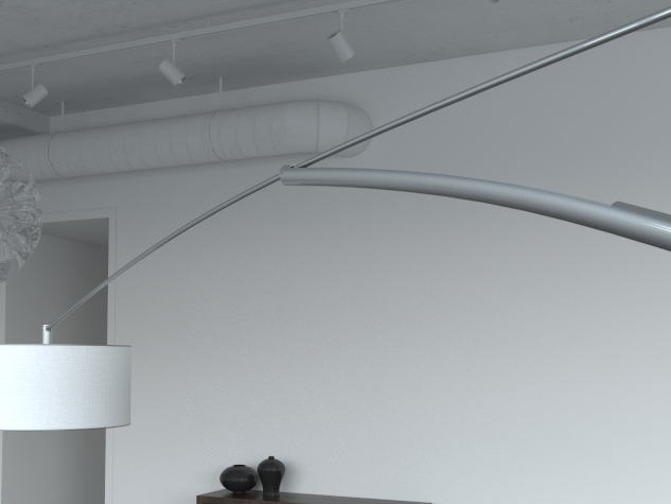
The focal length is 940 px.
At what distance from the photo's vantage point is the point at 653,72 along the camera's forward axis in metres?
5.21

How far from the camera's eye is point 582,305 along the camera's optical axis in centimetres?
522

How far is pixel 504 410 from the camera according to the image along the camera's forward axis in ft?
17.5

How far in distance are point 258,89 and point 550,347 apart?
8.24 feet

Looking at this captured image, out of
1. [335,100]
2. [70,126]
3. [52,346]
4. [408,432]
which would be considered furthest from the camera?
[70,126]

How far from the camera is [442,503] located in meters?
5.41

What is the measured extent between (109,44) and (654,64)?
9.86 ft

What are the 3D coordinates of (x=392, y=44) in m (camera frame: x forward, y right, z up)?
(5.42, 0.32, 1.17)

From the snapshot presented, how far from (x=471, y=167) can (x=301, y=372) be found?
1.63m

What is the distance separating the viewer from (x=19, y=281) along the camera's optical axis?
7054 millimetres

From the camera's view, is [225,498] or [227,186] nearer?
[225,498]

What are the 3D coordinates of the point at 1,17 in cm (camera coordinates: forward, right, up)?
(492, -175, 123)

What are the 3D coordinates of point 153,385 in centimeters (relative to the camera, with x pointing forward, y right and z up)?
(629, -124, -91)

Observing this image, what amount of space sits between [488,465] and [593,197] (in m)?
1.60

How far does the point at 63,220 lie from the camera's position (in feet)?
22.2

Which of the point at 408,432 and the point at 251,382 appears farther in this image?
the point at 251,382

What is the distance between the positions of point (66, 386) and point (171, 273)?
13.7ft

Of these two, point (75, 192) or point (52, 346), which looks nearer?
point (52, 346)

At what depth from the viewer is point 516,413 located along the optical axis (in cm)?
530

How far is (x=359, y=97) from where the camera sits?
5.90 meters

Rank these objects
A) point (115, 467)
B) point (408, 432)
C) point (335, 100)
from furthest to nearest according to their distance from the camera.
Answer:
point (115, 467) > point (335, 100) > point (408, 432)

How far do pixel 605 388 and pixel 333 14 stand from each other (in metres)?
2.46

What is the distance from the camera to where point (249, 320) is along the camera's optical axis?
6.05 meters
